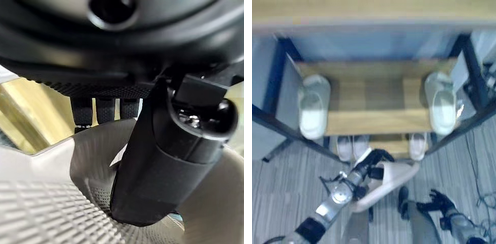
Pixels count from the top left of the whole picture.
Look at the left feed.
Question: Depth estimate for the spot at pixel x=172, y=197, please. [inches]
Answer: The depth of the spot at pixel x=172, y=197 is 3 in.

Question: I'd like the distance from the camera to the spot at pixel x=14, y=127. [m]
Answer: The depth of the spot at pixel x=14, y=127 is 0.44 m.

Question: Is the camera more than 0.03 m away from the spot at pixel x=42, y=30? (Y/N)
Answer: Y

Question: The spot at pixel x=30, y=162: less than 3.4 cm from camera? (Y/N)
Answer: N

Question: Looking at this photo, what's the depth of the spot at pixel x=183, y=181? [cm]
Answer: The spot at pixel x=183, y=181 is at a depth of 7 cm.

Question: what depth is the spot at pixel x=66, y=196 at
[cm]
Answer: From the lens, the spot at pixel x=66, y=196 is about 7 cm away.

